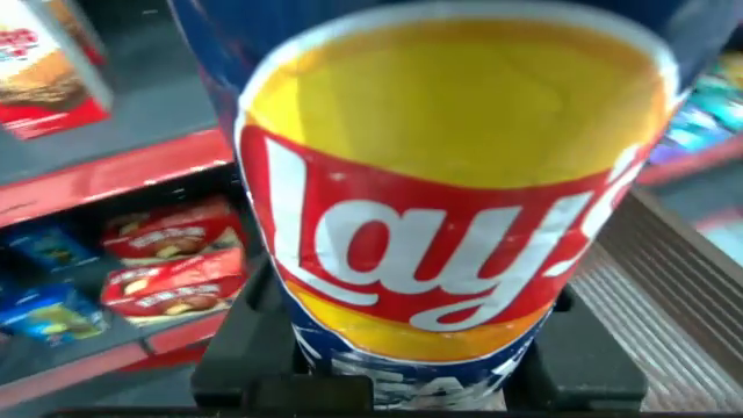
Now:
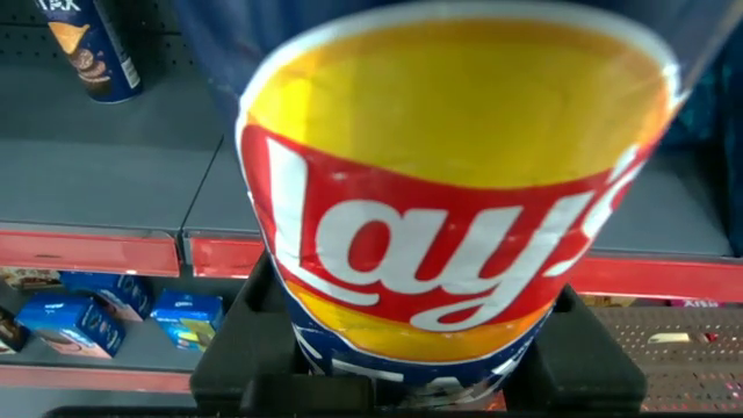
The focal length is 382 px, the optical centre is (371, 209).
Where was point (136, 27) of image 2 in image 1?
out of view
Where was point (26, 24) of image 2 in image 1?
out of view
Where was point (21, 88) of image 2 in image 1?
out of view
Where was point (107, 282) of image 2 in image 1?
out of view
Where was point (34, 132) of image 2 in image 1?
out of view
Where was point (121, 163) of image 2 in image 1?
out of view
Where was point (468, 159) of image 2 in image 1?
moved
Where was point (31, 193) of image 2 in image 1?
out of view
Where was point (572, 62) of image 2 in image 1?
on the gripper
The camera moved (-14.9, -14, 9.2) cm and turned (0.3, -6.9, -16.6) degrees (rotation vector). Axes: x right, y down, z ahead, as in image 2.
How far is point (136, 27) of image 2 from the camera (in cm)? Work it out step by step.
Match in image 1: out of view, so can't triangulate
Depth by eye: about 53.5 cm
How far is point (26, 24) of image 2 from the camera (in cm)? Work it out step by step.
Match in image 1: out of view, so can't triangulate
Depth by eye: about 51.9 cm
